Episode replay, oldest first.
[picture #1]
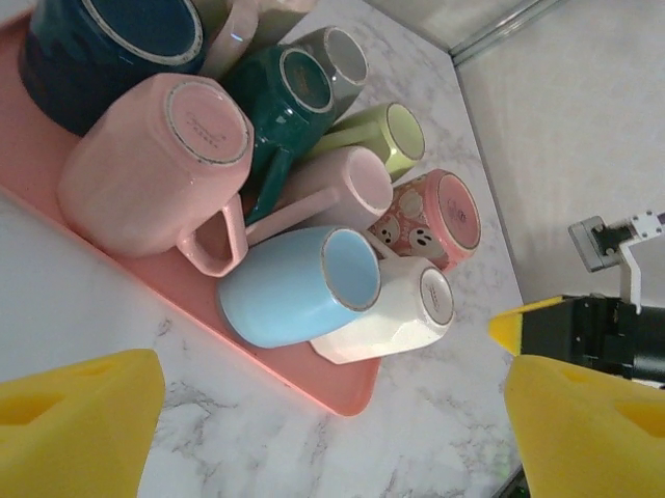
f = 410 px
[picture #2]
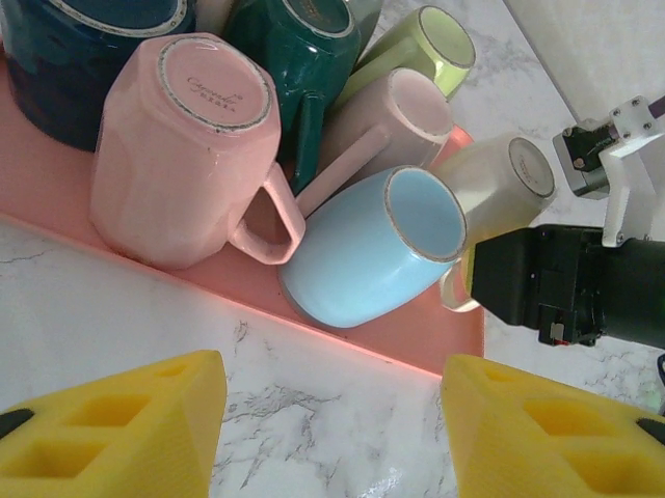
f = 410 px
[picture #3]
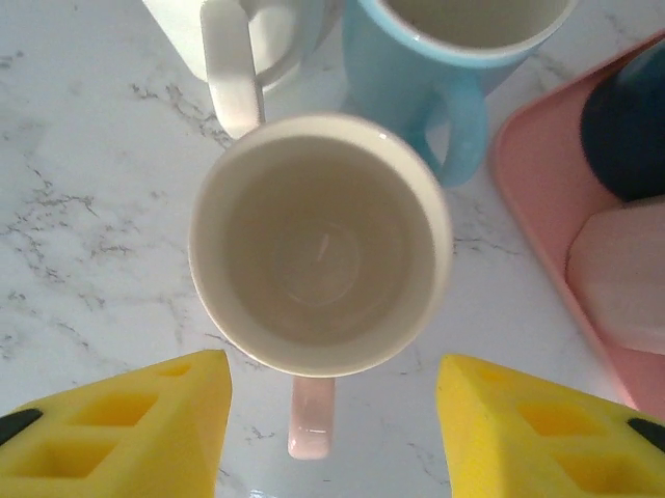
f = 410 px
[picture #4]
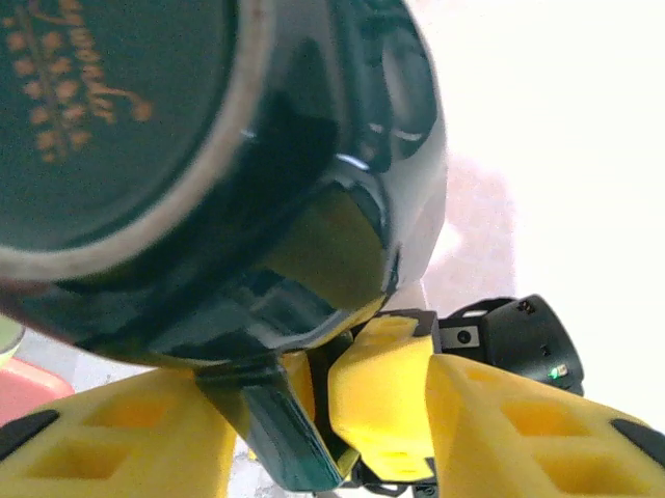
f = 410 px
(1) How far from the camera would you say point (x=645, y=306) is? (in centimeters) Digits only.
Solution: 60.6
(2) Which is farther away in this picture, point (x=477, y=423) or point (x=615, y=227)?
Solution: point (x=615, y=227)
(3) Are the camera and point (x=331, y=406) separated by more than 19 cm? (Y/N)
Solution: N
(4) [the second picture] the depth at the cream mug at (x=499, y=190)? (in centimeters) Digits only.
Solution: 25.7
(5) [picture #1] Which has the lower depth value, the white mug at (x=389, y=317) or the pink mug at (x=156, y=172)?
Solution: pink mug
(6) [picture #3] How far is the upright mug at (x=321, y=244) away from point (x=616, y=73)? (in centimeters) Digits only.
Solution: 19.6
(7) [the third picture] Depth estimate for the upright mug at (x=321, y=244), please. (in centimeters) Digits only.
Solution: 22.1
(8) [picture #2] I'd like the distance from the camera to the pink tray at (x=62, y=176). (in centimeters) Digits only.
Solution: 22.8
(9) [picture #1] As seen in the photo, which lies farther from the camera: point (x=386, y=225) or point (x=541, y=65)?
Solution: point (x=541, y=65)
